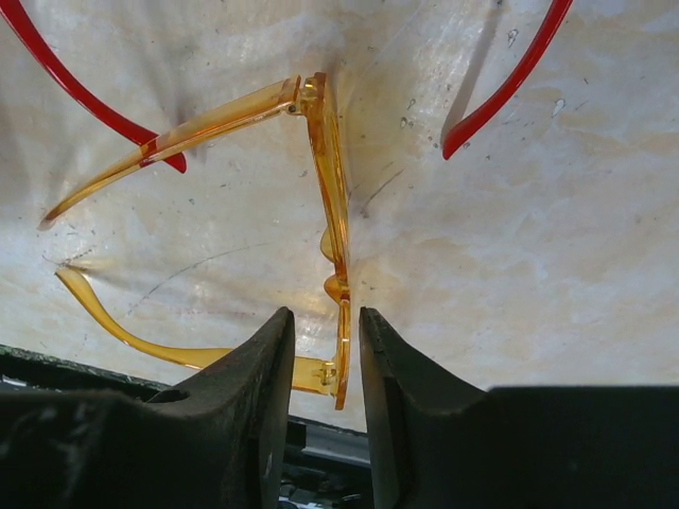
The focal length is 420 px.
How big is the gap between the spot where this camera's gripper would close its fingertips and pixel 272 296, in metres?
0.07

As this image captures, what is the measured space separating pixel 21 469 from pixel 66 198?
0.18 meters

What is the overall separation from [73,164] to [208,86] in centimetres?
7.0

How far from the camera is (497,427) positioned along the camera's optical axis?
0.121ft

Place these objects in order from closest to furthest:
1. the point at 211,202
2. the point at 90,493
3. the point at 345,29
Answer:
the point at 90,493 < the point at 345,29 < the point at 211,202

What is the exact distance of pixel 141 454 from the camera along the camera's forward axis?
0.120ft

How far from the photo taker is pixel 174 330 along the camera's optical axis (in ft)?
0.77

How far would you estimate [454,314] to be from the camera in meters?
0.21

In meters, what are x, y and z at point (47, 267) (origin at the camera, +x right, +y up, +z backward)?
(-0.147, -0.005, -0.207)

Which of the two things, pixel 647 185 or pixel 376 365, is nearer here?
pixel 376 365

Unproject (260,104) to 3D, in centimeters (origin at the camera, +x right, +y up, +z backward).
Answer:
(-2.5, 4.9, -13.3)

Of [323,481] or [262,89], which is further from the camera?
[323,481]

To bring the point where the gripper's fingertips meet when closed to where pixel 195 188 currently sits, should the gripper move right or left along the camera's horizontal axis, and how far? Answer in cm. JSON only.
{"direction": "left", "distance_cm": 5.5}

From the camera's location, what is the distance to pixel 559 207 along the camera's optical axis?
0.17 m

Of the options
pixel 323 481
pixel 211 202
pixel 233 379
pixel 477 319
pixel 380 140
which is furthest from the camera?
pixel 323 481

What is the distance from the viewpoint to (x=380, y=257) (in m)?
0.19

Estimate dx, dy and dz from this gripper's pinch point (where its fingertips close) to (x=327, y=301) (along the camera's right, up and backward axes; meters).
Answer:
(-0.002, -0.002, -0.063)

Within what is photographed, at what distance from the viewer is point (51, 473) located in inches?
1.17

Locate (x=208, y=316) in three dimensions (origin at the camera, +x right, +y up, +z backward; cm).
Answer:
(-7.1, -3.2, -22.5)

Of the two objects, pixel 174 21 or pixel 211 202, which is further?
pixel 211 202

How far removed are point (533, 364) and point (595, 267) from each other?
0.08m

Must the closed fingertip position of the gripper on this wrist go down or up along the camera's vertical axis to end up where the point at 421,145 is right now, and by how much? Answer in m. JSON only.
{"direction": "up", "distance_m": 0.061}

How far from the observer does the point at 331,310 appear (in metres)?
0.22

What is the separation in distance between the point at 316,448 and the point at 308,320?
15.1 cm

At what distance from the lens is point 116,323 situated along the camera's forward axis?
233mm

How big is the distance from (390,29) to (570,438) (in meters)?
0.13

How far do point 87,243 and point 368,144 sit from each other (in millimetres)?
140
